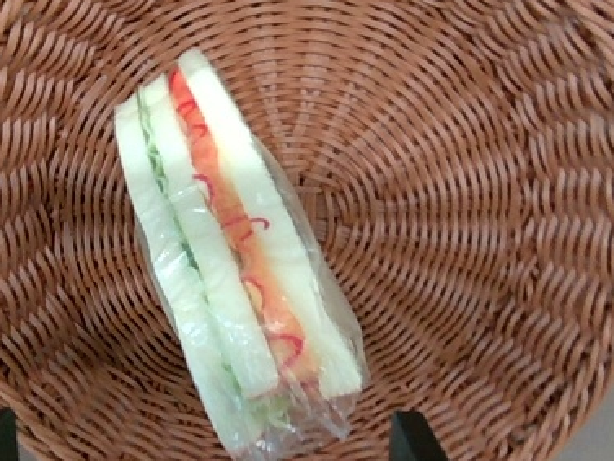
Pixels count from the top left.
the surface at (145, 313) depth from viewpoint = 11.4 inches
farther one between the surface at (245, 230) and the surface at (80, 186) = The surface at (80, 186)
camera-to-surface at (232, 145) distance = 8.7 inches
camera range to the surface at (168, 435) = 11.7 inches
the surface at (505, 372) depth (from camera) = 11.7 inches
straight-line distance the surface at (145, 313) to the surface at (61, 424) = 2.4 inches
the surface at (61, 424) distance from lens = 10.5 inches
